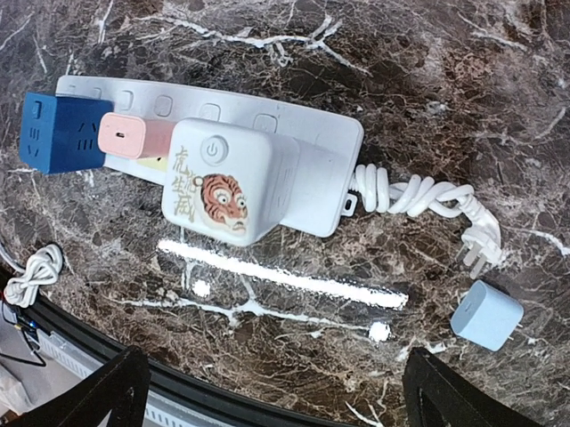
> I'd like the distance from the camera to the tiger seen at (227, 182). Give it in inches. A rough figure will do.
6 in
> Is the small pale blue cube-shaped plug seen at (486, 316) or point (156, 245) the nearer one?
The small pale blue cube-shaped plug seen at (486, 316)
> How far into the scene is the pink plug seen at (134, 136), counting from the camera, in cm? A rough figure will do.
17 cm
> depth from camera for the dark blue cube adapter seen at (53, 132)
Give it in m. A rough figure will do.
0.17 m
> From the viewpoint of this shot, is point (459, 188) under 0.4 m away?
Yep
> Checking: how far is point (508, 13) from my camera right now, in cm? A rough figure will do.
15 cm
